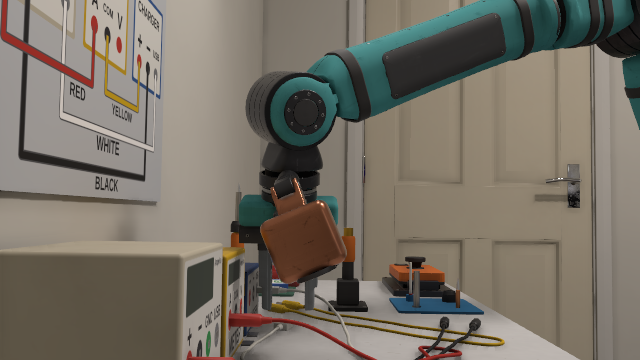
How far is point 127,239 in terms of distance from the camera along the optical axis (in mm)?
684

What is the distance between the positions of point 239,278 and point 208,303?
16.1 cm

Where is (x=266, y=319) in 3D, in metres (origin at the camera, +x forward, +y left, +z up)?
(0.540, 0.048, -0.126)

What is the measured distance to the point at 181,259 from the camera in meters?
0.36

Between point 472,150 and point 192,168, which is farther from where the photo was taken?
point 472,150

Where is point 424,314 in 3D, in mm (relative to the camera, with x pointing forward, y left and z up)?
(830, -145, -186)

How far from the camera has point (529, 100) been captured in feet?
6.82

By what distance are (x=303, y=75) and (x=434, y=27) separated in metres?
0.18

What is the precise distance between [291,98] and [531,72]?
1677 mm

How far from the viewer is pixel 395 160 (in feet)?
6.79

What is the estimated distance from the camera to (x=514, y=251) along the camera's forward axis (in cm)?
205.3

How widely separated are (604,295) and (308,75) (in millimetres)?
1763

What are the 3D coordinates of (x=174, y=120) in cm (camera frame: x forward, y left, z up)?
(88.9, 21.6, 8.8)

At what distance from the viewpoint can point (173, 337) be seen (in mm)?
356

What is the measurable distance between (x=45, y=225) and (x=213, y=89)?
744 millimetres

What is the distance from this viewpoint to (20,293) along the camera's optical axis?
35.8 cm

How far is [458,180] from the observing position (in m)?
2.07

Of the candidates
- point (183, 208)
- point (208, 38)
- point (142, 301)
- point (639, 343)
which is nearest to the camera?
point (142, 301)

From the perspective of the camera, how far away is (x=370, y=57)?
0.67 meters

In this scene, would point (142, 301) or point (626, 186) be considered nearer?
point (142, 301)

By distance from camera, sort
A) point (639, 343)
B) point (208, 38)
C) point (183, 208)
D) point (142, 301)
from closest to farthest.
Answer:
point (142, 301) < point (183, 208) < point (208, 38) < point (639, 343)

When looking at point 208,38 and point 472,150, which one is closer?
point 208,38

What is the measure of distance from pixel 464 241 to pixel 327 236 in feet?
5.18
